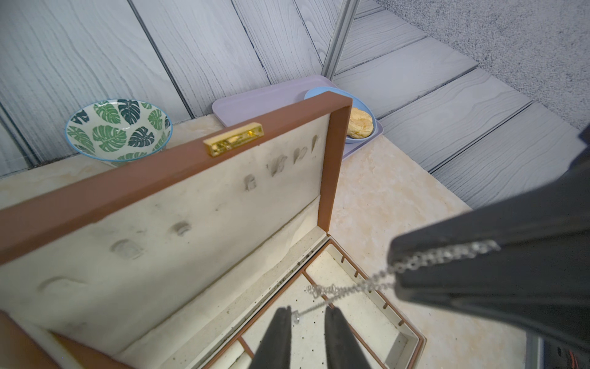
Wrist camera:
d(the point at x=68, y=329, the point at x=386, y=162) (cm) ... 53.6
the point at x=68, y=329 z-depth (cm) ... 10.3
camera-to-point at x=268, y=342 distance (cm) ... 7.0
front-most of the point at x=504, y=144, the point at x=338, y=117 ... point at x=338, y=117
